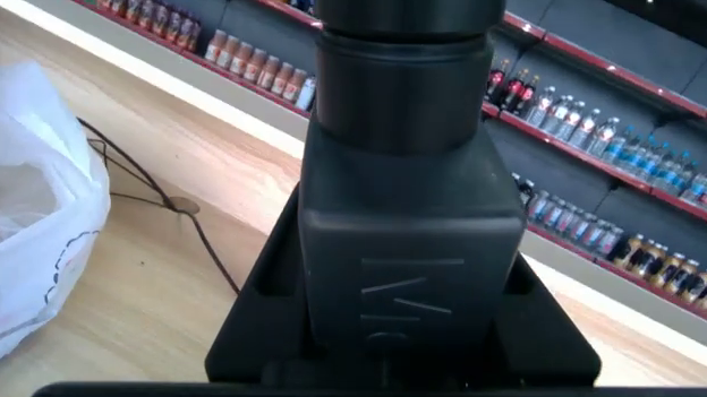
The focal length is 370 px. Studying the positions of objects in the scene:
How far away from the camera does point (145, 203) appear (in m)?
0.44

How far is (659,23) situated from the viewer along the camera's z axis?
5.230 feet

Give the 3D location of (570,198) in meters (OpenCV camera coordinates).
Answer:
(1.089, 0.001, 1.843)

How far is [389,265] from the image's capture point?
2.50 inches

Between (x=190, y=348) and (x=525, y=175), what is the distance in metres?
1.88

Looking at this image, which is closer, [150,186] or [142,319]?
[142,319]

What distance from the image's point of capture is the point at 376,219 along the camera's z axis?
0.06 m

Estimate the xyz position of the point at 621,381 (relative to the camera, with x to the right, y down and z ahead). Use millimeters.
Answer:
(336, 230, 458)

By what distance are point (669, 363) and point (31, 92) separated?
2.227 ft

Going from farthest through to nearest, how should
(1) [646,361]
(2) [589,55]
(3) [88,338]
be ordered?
(2) [589,55] > (1) [646,361] > (3) [88,338]

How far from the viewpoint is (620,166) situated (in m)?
1.62

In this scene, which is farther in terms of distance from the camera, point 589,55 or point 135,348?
point 589,55

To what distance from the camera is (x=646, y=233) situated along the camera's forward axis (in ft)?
5.93

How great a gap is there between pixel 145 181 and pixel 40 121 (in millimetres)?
226

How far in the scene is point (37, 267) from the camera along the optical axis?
212 millimetres

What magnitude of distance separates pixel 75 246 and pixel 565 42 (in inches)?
71.94

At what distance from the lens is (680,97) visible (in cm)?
151.7
